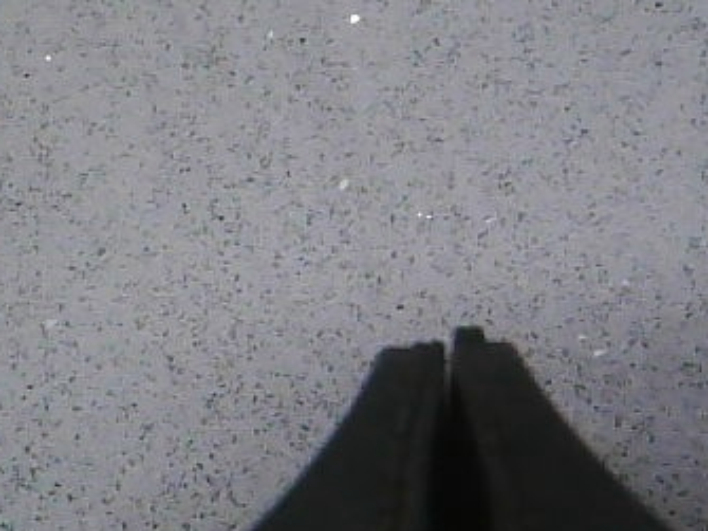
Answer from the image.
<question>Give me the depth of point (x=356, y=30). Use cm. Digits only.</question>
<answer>41.8</answer>
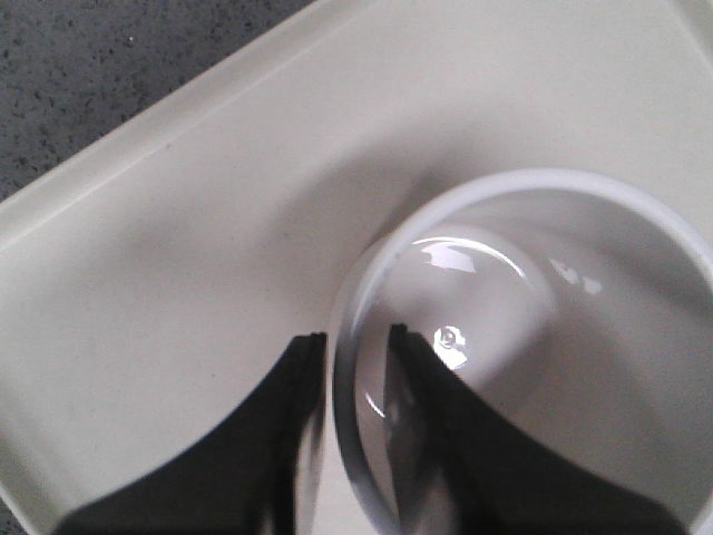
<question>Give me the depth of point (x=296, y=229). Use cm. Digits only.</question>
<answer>19.9</answer>
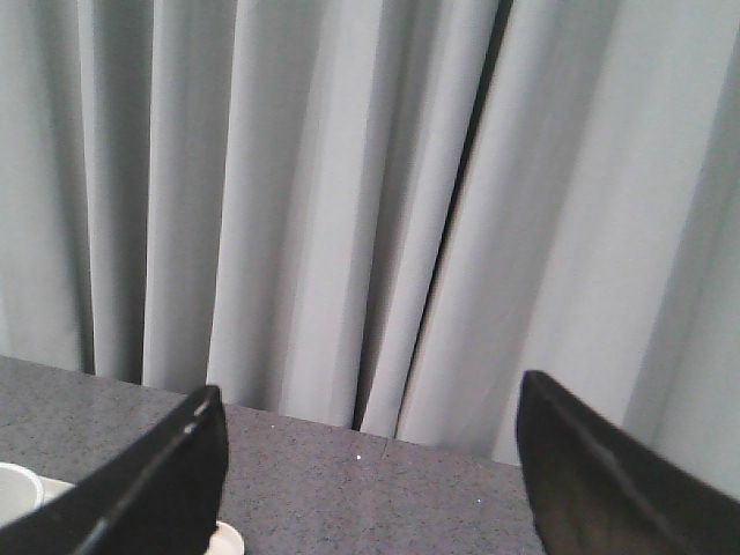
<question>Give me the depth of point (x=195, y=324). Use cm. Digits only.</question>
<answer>73.1</answer>
